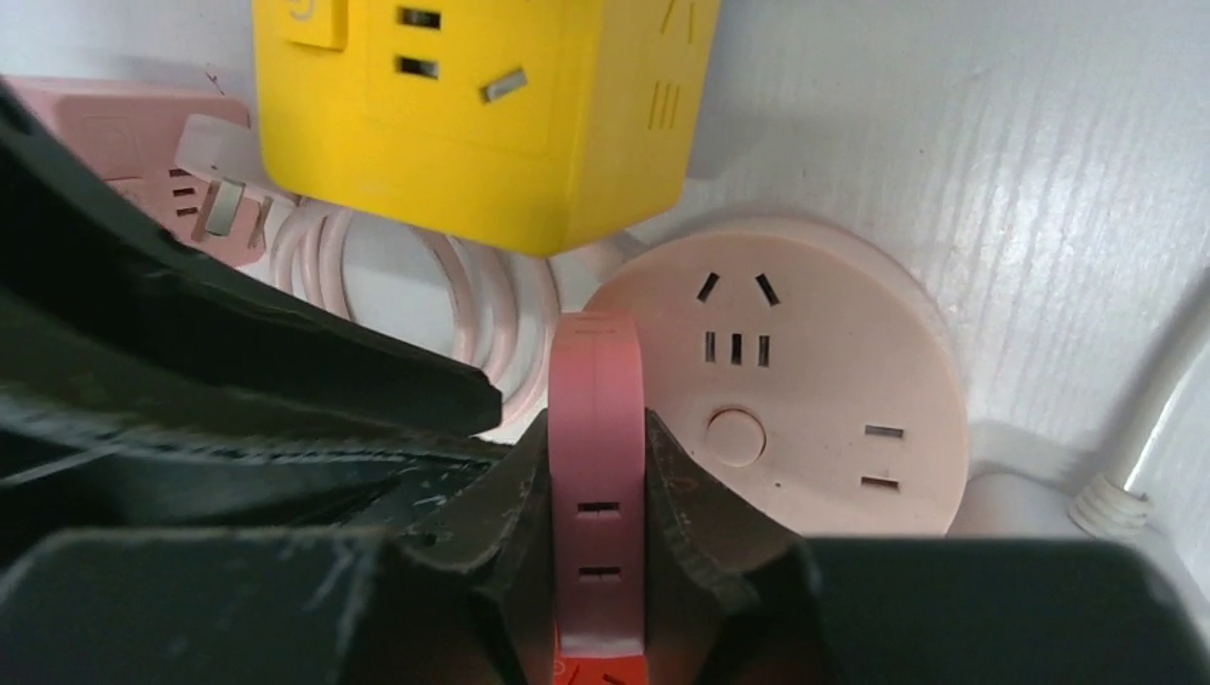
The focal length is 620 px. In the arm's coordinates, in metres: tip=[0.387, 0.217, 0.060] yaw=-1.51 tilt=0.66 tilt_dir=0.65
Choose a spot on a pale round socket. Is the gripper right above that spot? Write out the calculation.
Pale round socket: pixel (799, 377)
Going straight down, the gripper lands at: (655, 358)
Gap right in the image ~ 0.045 m
Gap up in the image ~ 0.013 m (as if seen from straight overhead; perspective puts the point's pixel below the landing spot)
Image right, in the arm's axes = (cos(yaw), sin(yaw)) = (cos(-1.51), sin(-1.51)) = (0.061, -0.998)
Image up, in the arm's axes = (-sin(yaw), cos(yaw)) = (0.998, 0.061)
Move = gap right * image right + gap up * image up = 0.045 * (0.061, -0.998) + 0.013 * (0.998, 0.061) = (0.016, -0.044) m
New position = tip + move = (0.387, 0.217) + (0.016, -0.044) = (0.403, 0.173) m
Length of the move = sqrt(0.016**2 + (-0.044)**2) = 0.047 m
Lined up (within 0.02 m)? 0.047 >= 0.02, so no
